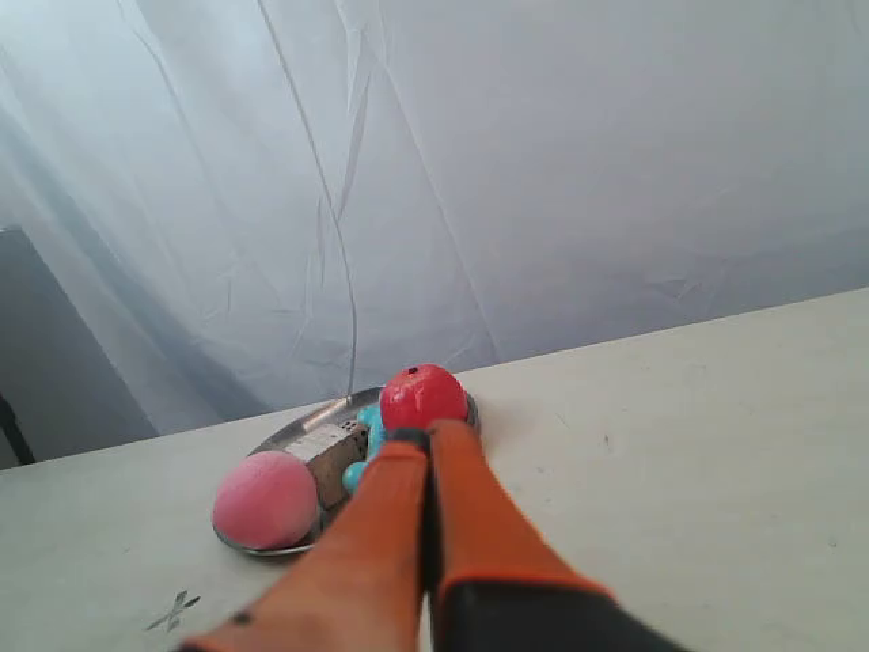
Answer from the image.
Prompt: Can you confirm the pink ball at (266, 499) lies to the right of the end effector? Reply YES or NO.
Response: NO

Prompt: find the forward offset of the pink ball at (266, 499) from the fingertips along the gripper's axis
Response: 33.7 cm

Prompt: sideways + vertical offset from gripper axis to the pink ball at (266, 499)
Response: left 12.5 cm and down 25.8 cm

